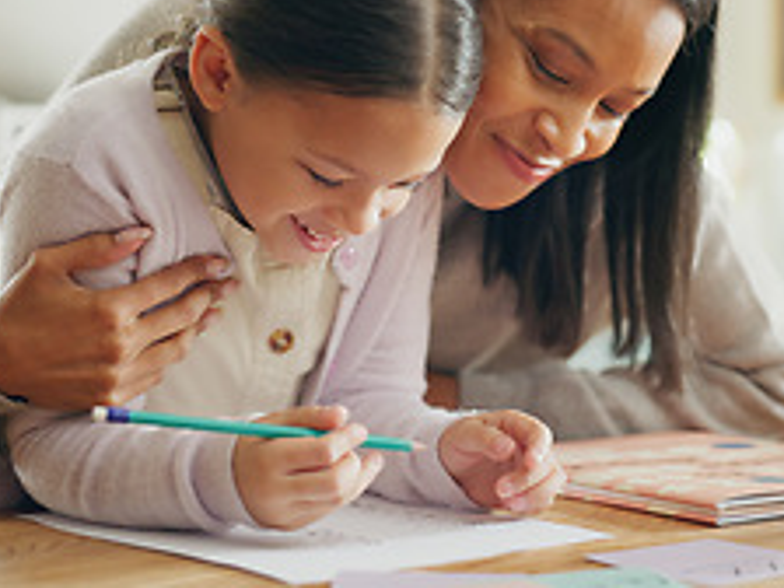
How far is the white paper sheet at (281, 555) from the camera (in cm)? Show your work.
Endpoints: (29, 516), (606, 537)
Actual size ≈ 35.8 cm
Apparent size = sqrt((606 - 29)^2 + (537 - 516)^2) = 577 px
Focal length ≈ 1810 px
Distance from the camera = focal length * actual size / apparent size = 1810 * 35.8 / 577 = 112.3 cm
